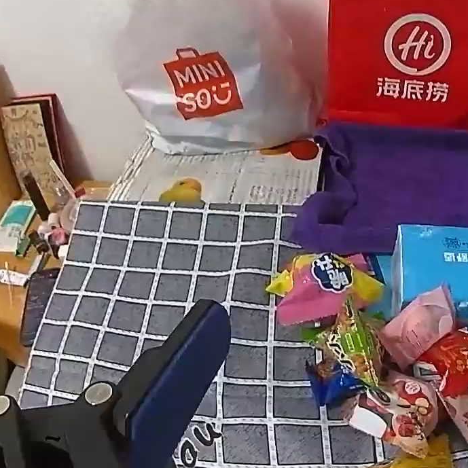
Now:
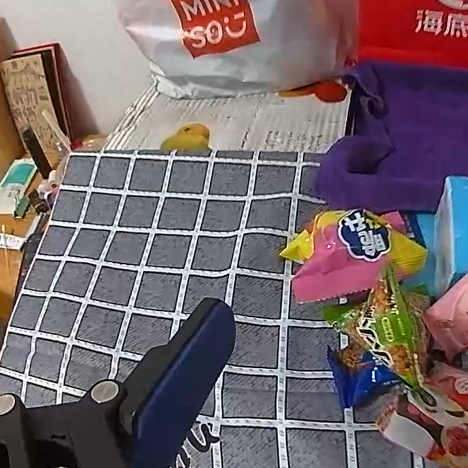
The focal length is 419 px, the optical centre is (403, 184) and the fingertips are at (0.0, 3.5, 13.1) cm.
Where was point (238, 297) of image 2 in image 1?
[232, 324]
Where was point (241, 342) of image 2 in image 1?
[236, 359]
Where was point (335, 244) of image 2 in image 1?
[309, 280]
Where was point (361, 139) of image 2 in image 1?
[329, 195]
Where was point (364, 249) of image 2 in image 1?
[332, 283]
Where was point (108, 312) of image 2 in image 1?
[123, 338]
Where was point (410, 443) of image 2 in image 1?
[369, 429]
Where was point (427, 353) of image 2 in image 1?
[382, 362]
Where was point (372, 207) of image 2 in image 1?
[338, 250]
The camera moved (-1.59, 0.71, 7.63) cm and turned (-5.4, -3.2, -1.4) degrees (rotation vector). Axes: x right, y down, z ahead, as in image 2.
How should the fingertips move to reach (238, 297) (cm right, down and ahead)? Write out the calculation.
In image 1: (232, 324)
Lens distortion: too large to triangulate
Depth ≈ 28.0 cm
Right of the camera ≈ -12.1 cm
Down from the camera ≈ 8.3 cm
Offset = (right, down, depth) − fingertips = (-12.1, 8.3, 28.0) − (0.0, 3.5, 13.1) = (-12.1, 4.8, 14.9) cm
Would the fingertips close on that exact spot? no
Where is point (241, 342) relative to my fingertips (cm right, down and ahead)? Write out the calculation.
In image 1: (236, 359)
Lens distortion: too large to triangulate
Depth ≈ 25.7 cm
Right of the camera ≈ -11.1 cm
Down from the camera ≈ 10.8 cm
Offset = (right, down, depth) − fingertips = (-11.1, 10.8, 25.7) − (0.0, 3.5, 13.1) = (-11.1, 7.3, 12.6) cm
Would the fingertips close on that exact spot? no
